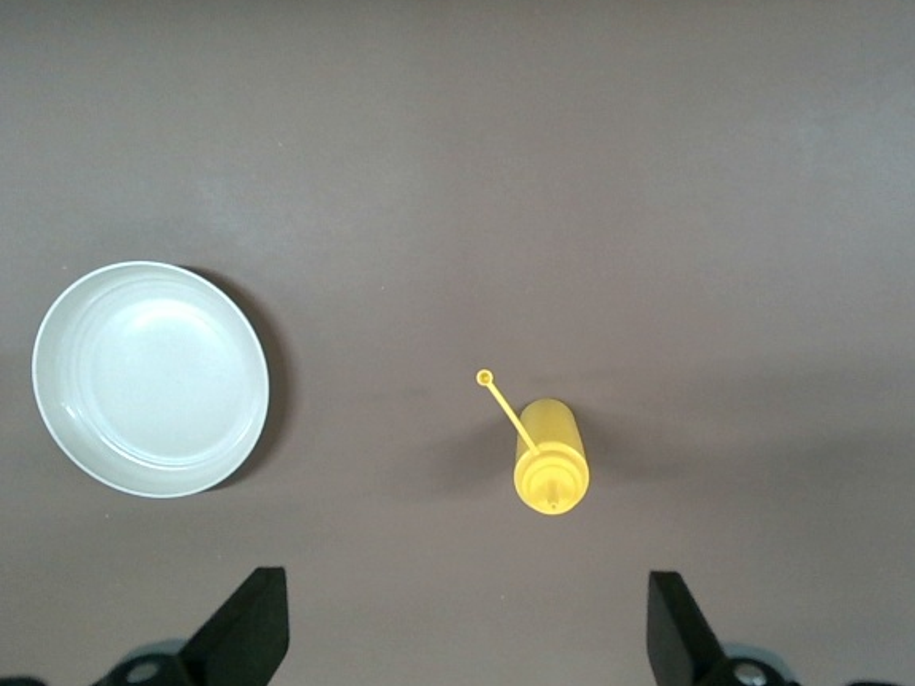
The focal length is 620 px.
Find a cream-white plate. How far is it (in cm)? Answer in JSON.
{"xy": [150, 374], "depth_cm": 52.4}
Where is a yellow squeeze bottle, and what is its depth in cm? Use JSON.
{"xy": [549, 476], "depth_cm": 37.7}
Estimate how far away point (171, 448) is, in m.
0.532
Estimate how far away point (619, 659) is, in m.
0.555
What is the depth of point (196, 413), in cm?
52.7
